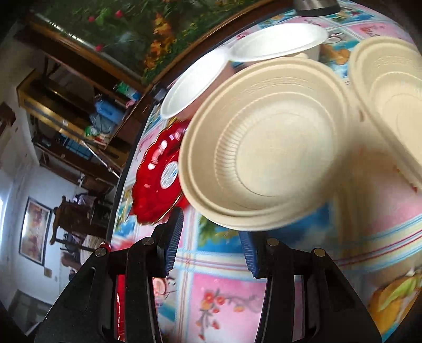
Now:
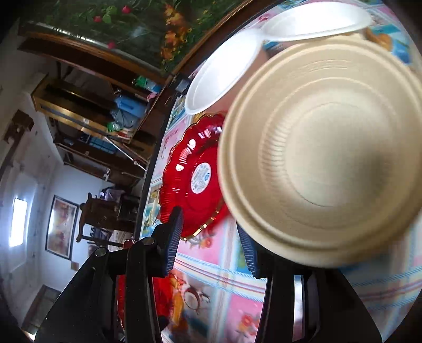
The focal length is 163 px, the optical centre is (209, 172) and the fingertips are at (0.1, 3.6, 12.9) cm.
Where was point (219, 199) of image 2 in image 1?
[181, 191]
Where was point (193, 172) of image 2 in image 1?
[163, 170]
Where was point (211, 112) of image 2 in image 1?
[182, 117]
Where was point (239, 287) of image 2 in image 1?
[200, 266]
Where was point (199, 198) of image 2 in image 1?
[167, 192]
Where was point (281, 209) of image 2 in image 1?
[230, 198]
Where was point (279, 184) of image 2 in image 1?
[230, 178]
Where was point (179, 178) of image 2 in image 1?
[151, 176]
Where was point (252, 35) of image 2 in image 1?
[221, 54]
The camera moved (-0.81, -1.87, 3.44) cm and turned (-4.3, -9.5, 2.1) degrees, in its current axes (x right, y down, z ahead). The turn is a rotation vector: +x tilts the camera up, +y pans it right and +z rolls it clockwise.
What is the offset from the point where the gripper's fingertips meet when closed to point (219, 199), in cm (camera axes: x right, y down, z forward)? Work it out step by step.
Same point in image 1: (181, 191)
Lens distortion: small
With the camera's turn undone = (181, 191) rotated by (4.3, 9.5, -2.1) degrees = (209, 179)
Parallax in y = 179 - 199 = -20 px
Pixels from centre = 179 - 172 = 7 px
Depth = (focal length × move down - pixels from centre × move ahead) / parallax = (163 × (-1.87) - 7 × 3.44) / (-20) = (-304.81 - 24.08) / (-20) = -328.89 / (-20) = 16.4 cm
Right of the camera = (x - centre x) × depth / focal length = (219 - 209) × 16.4 / 163 = 1.0 cm
Down from the camera = (y - centre y) × depth / focal length = (199 - 172) × 16.4 / 163 = 2.7 cm
From the fingertips = (right, down, depth) - fingertips = (1.0, 2.7, 16.4) - (0.1, 3.6, 12.9) = (0.9, -0.9, 3.5) cm
Between the fingers? no
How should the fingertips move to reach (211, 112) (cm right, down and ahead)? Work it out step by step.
Same point in image 1: (182, 117)
Lens distortion: small
With the camera's turn undone = (182, 117) rotated by (4.3, 9.5, -2.1) degrees = (207, 104)
Parallax in y = 104 - 112 = -8 px, too small to triangulate
Depth ≈ 19.0 cm
Right of the camera ≈ 0.3 cm
Down from the camera ≈ -7.4 cm
From the fingertips = (right, down, depth) - fingertips = (0.3, -7.4, 19.0) - (0.1, 3.6, 12.9) = (0.2, -11.0, 6.1) cm
Between the fingers? no
